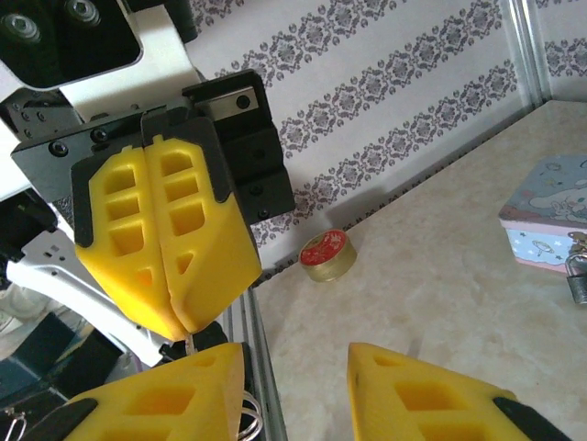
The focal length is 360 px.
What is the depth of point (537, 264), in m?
0.433
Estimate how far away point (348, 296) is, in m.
0.571
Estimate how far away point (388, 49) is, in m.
0.676
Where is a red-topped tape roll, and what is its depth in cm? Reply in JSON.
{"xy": [327, 255], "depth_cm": 61.7}
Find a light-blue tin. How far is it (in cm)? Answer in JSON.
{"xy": [550, 216], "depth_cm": 38.9}
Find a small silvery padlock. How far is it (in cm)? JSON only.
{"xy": [578, 276], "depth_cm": 37.2}
